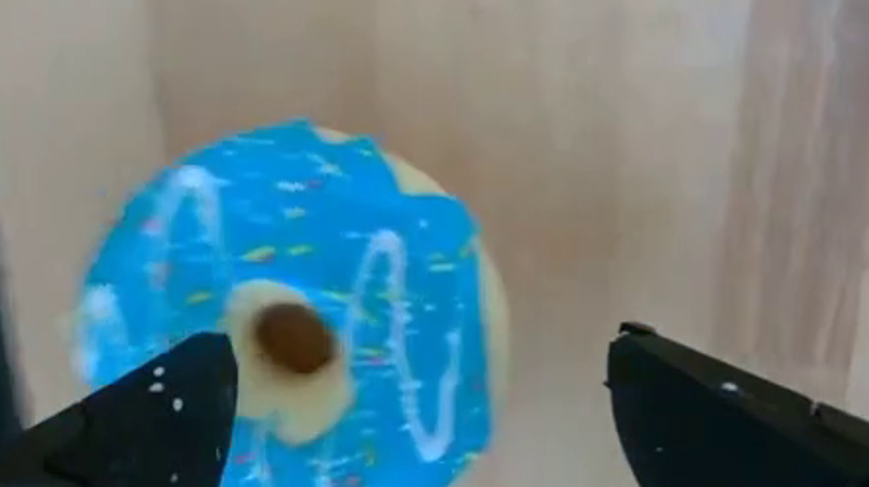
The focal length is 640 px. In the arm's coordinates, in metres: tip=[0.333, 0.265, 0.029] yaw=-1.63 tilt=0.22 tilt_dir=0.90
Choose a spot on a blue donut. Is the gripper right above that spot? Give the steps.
Blue donut: pixel (289, 354)
Where the gripper would land: (421, 347)
Error right in the picture ≈ -0.027 m
Error up in the picture ≈ -0.008 m
Picture right, in the arm's axes = (cos(yaw), sin(yaw)) = (cos(-1.63), sin(-1.63)) = (-0.059, -0.998)
Picture up, in the arm's axes = (-sin(yaw), cos(yaw)) = (0.998, -0.059)
Move = error right × picture right + error up × picture up = -0.027 × (-0.059, -0.998) + (-0.008) × (0.998, -0.059) = (-0.006, 0.027) m
New position = tip + move = (0.333, 0.265) + (-0.006, 0.027) = (0.327, 0.292) m
Distance to move = √((-0.006)² + 0.027²) = 0.028 m
Lined up (within 0.02 m)? 0.028 ≥ 0.02, so no
